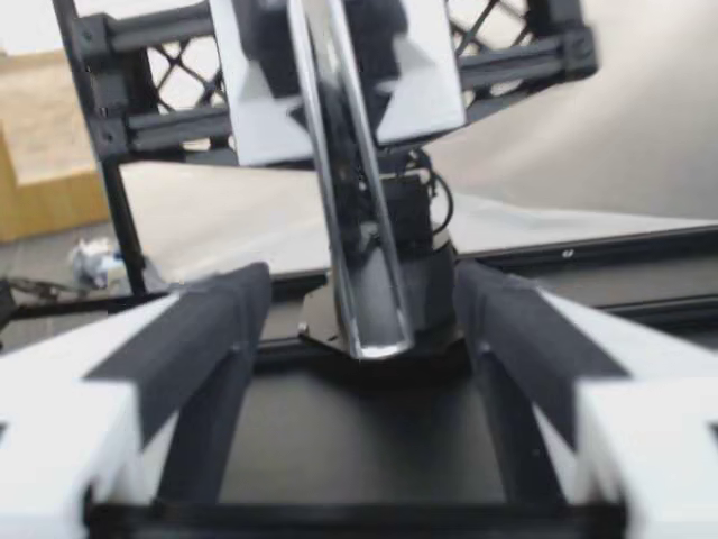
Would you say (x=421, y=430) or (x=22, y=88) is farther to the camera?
(x=22, y=88)

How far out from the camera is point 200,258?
3.196 ft

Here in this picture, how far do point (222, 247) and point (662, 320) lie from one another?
57.4 centimetres

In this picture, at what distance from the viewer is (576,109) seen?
3.296ft

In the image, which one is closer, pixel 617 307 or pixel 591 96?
pixel 617 307

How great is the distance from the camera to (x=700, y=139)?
3.150ft

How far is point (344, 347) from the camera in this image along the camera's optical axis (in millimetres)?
675

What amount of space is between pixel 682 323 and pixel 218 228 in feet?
1.958

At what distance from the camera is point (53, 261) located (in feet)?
10.672

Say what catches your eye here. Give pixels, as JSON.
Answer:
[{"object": "fork", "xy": [353, 225]}]

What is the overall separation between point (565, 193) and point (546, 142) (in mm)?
82

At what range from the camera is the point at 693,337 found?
2.167 ft

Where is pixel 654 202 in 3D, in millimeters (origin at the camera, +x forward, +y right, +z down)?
(1014, 424, -110)

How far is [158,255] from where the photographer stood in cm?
94.0

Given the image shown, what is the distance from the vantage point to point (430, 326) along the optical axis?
2.281 ft

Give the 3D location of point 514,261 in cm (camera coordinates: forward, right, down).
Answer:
(87.3, 19.3, -2.3)

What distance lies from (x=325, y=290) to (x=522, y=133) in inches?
17.06

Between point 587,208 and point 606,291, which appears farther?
point 587,208
